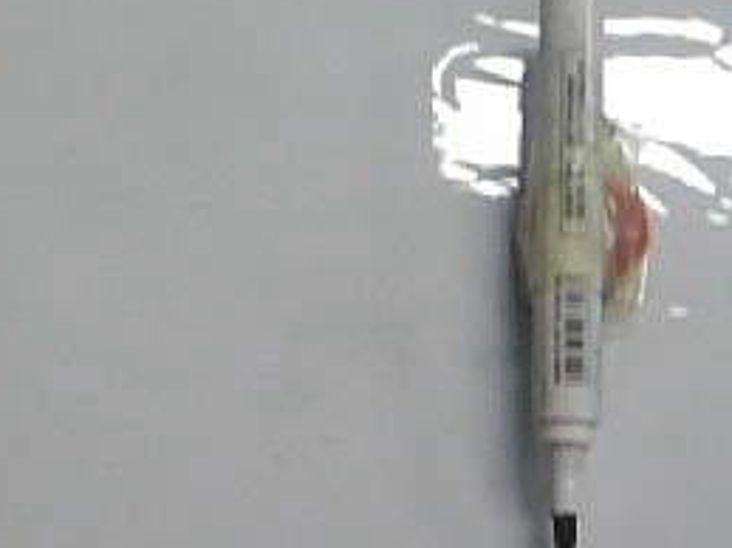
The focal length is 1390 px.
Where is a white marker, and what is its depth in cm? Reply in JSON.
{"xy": [566, 125], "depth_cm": 31.7}
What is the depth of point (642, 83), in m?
0.349
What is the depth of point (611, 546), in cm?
30.8
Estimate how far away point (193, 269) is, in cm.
33.3
